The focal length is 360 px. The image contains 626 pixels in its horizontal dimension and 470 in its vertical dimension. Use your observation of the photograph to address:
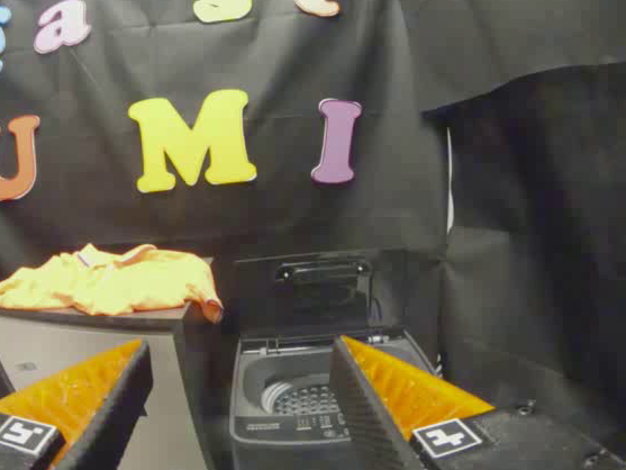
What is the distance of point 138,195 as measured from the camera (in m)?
0.994

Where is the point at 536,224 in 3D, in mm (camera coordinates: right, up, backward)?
(578, 15, -794)

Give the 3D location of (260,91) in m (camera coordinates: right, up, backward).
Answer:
(-0.144, 0.482, -0.981)

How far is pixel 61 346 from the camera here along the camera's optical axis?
43.8 centimetres

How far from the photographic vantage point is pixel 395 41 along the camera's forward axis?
1000 mm

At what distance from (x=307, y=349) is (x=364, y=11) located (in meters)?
1.158

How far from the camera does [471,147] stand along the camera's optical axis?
0.962 m

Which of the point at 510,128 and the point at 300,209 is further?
the point at 300,209

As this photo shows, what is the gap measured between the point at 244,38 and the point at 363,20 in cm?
40.5

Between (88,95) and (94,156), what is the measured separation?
0.752 feet

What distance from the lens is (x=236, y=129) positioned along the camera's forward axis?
1.000 m

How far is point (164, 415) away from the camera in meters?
0.495

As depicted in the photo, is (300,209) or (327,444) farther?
(300,209)

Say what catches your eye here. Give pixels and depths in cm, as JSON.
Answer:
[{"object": "shirt", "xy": [111, 280], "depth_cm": 53.1}, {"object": "cabinet", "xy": [79, 349], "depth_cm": 44.2}, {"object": "washer", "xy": [306, 458], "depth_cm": 51.0}]

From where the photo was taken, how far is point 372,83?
40.93 inches

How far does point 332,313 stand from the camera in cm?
76.4

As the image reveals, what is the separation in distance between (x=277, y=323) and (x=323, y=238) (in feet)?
1.472

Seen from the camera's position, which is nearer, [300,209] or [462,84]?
[462,84]
